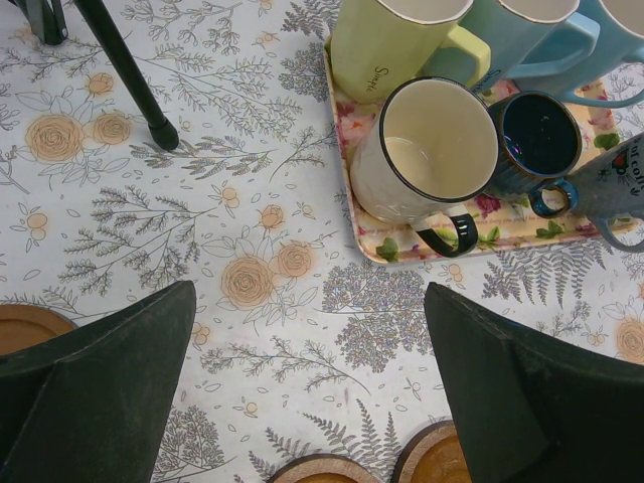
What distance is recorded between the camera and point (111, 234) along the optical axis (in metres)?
0.29

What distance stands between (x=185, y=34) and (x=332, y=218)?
0.666 ft

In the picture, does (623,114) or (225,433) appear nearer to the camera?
(225,433)

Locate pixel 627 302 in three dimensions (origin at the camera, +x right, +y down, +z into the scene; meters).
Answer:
(0.303, 0.055, 0.377)

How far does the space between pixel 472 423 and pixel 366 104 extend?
0.30 m

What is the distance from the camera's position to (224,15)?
348 millimetres

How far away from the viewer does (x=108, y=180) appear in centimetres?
29.9

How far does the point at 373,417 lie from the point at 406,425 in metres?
0.03

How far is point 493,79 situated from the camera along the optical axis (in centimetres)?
32.8

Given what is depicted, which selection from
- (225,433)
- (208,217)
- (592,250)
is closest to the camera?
(225,433)

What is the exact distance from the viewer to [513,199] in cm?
34.7

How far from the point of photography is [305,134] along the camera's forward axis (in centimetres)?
34.1

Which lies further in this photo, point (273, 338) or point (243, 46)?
point (243, 46)

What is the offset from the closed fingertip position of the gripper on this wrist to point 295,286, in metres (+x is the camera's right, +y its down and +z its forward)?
(-0.013, 0.015, 0.164)

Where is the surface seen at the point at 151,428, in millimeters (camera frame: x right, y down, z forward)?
(-46, 51, 110)

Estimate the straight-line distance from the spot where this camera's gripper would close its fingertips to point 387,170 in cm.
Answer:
13.5

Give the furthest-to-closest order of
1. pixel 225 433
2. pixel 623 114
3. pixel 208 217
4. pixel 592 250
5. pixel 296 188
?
1. pixel 623 114
2. pixel 592 250
3. pixel 296 188
4. pixel 208 217
5. pixel 225 433

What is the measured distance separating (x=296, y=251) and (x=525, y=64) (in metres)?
0.25

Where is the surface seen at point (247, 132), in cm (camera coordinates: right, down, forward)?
(-5.6, -9.4, 33.0)

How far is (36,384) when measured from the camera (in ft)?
0.21

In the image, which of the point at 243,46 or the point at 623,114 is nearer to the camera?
the point at 243,46

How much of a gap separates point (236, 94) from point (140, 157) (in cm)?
9.7

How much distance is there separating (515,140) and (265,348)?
273 mm

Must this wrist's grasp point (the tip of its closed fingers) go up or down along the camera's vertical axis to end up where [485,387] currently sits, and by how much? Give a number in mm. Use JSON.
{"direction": "down", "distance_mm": 18}

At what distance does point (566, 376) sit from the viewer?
0.223ft

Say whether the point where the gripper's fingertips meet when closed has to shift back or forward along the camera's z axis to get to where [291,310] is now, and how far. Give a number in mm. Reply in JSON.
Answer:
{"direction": "forward", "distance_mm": 159}

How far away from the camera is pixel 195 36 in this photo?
13.29 inches
